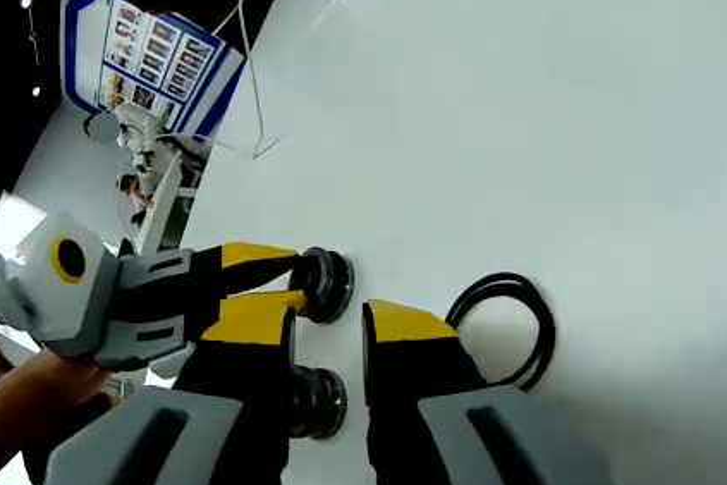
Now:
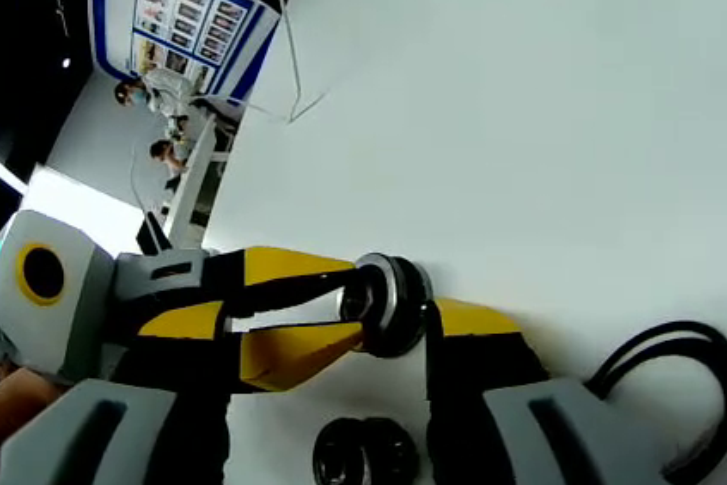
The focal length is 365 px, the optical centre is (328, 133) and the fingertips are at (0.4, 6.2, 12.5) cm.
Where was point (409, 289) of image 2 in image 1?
[336, 273]
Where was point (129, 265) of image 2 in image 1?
[130, 262]
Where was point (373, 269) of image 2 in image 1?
[313, 258]
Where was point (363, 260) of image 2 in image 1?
[306, 252]
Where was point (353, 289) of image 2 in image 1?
[298, 273]
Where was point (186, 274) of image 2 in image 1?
[178, 265]
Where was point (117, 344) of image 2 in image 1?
[119, 323]
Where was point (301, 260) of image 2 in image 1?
[262, 251]
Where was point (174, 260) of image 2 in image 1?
[166, 257]
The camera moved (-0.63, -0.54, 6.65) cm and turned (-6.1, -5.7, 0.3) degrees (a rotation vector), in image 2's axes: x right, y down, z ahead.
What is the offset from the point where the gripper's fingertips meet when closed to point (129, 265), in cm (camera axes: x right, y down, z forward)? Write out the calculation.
Same point in image 1: (130, 262)
Lens distortion: too large to triangulate
Depth by eye ≈ 16.4 cm
Right of the camera ≈ -10.6 cm
Down from the camera ≈ 7.0 cm
From the fingertips = (right, down, depth) - fingertips = (-10.6, 7.0, 16.4) - (0.4, 6.2, 12.5) = (-11.0, 0.8, 3.9) cm
Between the fingers? no
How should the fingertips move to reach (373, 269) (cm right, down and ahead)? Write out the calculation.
Same point in image 1: (313, 258)
Lens distortion: small
Without the rotation = (313, 258) rotated by (6.1, 5.7, -0.3) degrees = (350, 216)
Parallax in y = 216 - 269 = -53 px
Pixels from centre = 216 - 133 = 83 px
Depth = (focal length * move down - pixels from centre * move ahead) / parallax = (365 * (-0.54) - 83 * 6.65) / (-53) = (-197.1 - 551.95) / (-53) = -749.05 / (-53) = 14.1 cm
Right of the camera ≈ 1.8 cm
Down from the camera ≈ 5.5 cm
From the fingertips = (right, down, depth) - fingertips = (1.8, 5.5, 14.1) - (0.4, 6.2, 12.5) = (1.4, -0.7, 1.6) cm
Between the fingers? no
